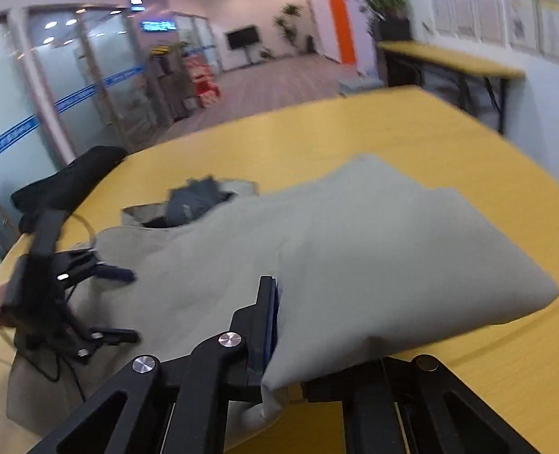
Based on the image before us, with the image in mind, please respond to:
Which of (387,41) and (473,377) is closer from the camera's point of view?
(473,377)

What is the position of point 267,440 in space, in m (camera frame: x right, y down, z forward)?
(-0.010, 0.161, 0.165)

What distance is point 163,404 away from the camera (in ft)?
0.21

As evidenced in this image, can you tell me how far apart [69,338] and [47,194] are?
634 millimetres

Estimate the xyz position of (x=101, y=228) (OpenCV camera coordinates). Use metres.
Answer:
(-0.357, 0.006, 0.478)

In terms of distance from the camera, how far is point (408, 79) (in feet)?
6.41

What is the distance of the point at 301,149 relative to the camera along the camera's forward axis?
51.1cm

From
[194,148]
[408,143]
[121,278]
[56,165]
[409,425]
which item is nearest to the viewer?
[409,425]

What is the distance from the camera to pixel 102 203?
1.872 ft

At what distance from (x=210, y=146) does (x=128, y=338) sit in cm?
53.1

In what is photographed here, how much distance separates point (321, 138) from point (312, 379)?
1.685ft

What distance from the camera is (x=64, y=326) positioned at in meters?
0.17

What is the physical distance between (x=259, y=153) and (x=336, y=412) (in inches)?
18.71

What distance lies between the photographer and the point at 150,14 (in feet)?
10.72

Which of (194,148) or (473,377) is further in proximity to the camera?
(194,148)

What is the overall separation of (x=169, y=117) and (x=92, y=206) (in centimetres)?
393.2

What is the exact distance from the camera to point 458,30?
1222 millimetres

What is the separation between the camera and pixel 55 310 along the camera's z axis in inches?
6.90

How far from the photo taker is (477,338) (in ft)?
0.59

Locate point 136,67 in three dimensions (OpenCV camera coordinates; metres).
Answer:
(-2.066, -2.249, 3.142)

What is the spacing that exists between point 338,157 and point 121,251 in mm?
360

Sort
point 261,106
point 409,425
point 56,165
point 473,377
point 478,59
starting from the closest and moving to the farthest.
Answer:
point 409,425
point 473,377
point 478,59
point 56,165
point 261,106

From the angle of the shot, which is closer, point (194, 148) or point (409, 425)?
point (409, 425)
